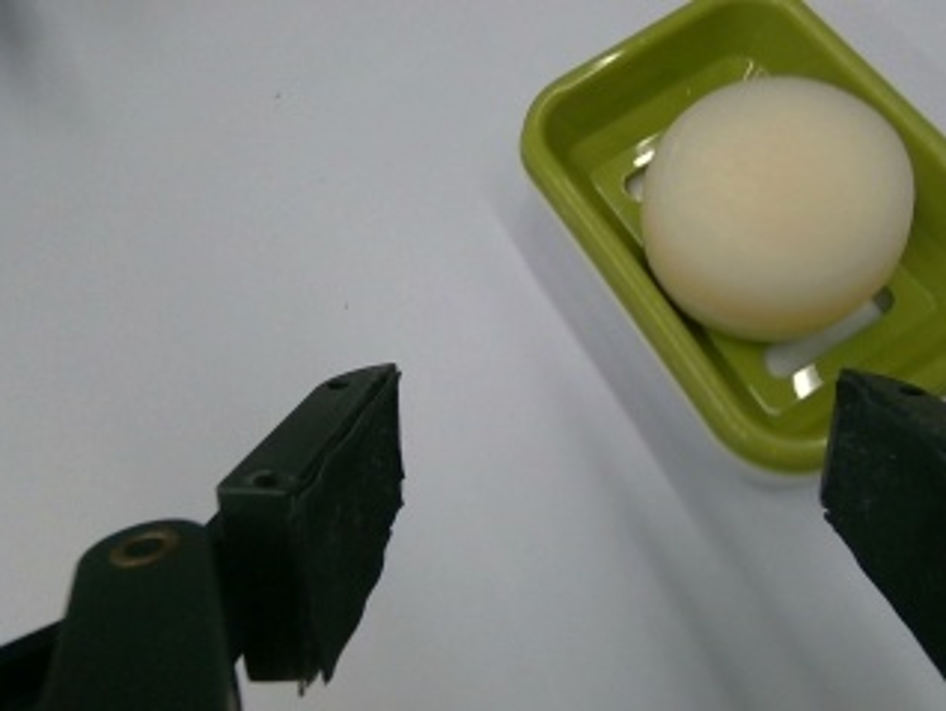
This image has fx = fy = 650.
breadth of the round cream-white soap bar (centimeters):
6.2
